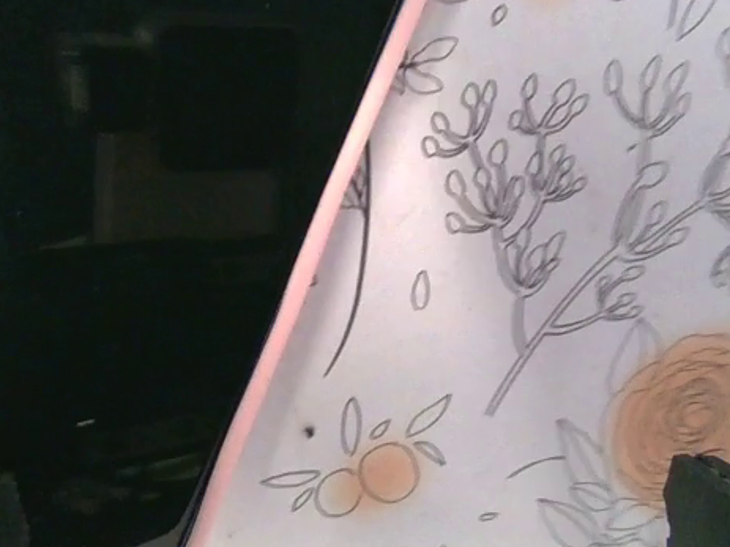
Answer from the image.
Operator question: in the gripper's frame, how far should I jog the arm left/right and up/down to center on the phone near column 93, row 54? 38 mm left, then 57 mm up
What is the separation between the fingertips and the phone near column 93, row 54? 74 mm
